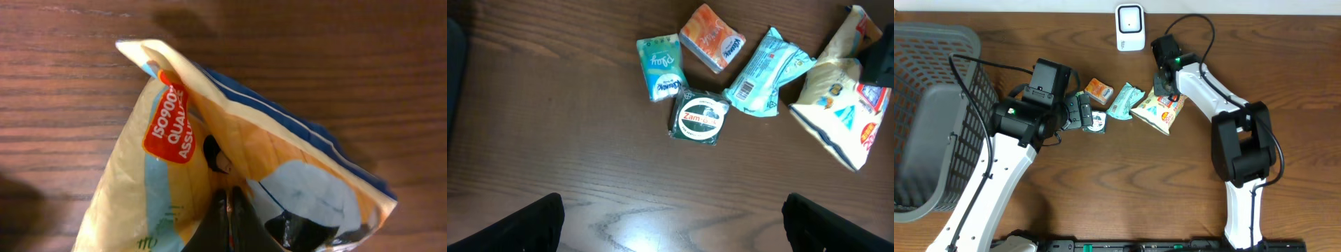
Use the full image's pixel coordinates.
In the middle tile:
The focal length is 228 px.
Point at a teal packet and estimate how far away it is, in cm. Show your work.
Location: (765, 70)
Edges: (743, 112), (793, 44)
Size in pixels = sqrt((793 - 743)^2 + (112 - 44)^2) = 84 px
True size: about 10.8 cm
Depth = focal length * true size / size in pixels = 228 * 10.8 / 84 = 29.3 cm
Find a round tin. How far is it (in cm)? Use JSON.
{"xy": [700, 120], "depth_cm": 27.7}
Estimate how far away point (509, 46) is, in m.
0.283
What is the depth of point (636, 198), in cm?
30.4
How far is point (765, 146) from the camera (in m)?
0.327
